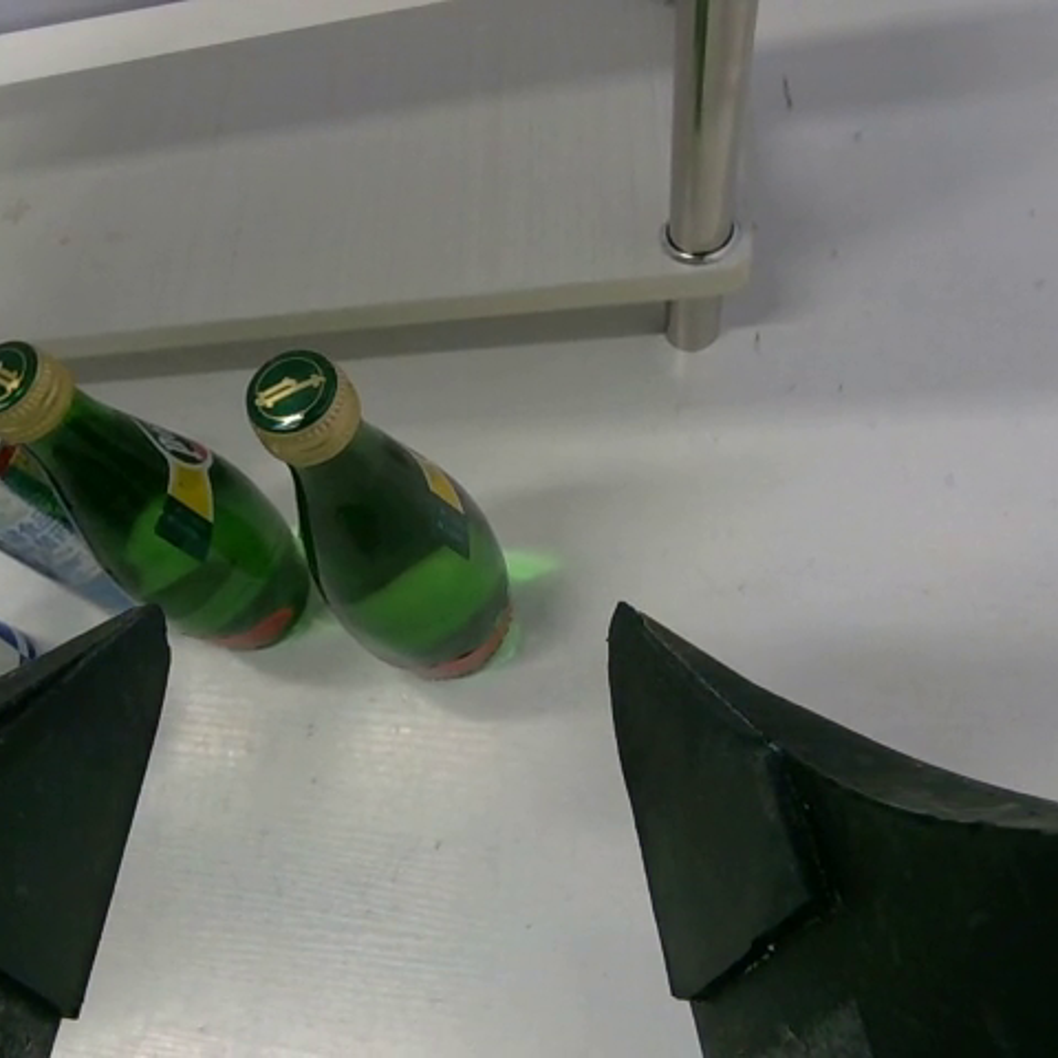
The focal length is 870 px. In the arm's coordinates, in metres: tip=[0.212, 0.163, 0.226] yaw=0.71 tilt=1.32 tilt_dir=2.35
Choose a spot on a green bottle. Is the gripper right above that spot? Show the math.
Green bottle: pixel (400, 541)
Going straight down, the gripper lands at: (553, 798)
Gap right in the picture ≈ -0.027 m
Gap up in the picture ≈ 0.062 m
Picture right, in the arm's axes = (cos(yaw), sin(yaw)) = (cos(0.71), sin(0.71)) = (0.758, 0.652)
Picture up, in the arm's axes = (-sin(yaw), cos(yaw)) = (-0.652, 0.758)
Move = gap right * picture right + gap up * picture up = -0.027 * (0.758, 0.652) + 0.062 * (-0.652, 0.758) = (-0.061, 0.029) m
Goal = tip + move = (0.212, 0.163) + (-0.061, 0.029) = (0.151, 0.192) m
Length of the move = sqrt((-0.061)^2 + 0.029^2) = 0.068 m
Lined up (within 0.02 m)? 0.068 >= 0.02, so no
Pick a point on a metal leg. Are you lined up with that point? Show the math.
Metal leg: pixel (721, 104)
Going straight down, the gripper lands at: (553, 798)
Gap right in the picture ≈ 0.088 m
Gap up in the picture ≈ 0.204 m
Picture right, in the arm's axes = (cos(yaw), sin(yaw)) = (cos(0.71), sin(0.71)) = (0.758, 0.652)
Picture up, in the arm's axes = (-sin(yaw), cos(yaw)) = (-0.652, 0.758)
Move = gap right * picture right + gap up * picture up = 0.088 * (0.758, 0.652) + 0.204 * (-0.652, 0.758) = (-0.066, 0.212) m
Goal = tip + move = (0.212, 0.163) + (-0.066, 0.212) = (0.146, 0.375) m
Length of the move = sqrt((-0.066)^2 + 0.212^2) = 0.222 m
Lined up (within 0.02 m)? 0.222 >= 0.02, so no
